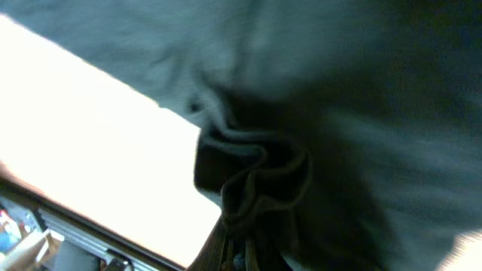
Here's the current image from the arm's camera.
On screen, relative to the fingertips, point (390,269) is lower.
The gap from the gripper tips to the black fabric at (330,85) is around 9.5 cm.
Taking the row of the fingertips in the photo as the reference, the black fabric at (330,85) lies above it.
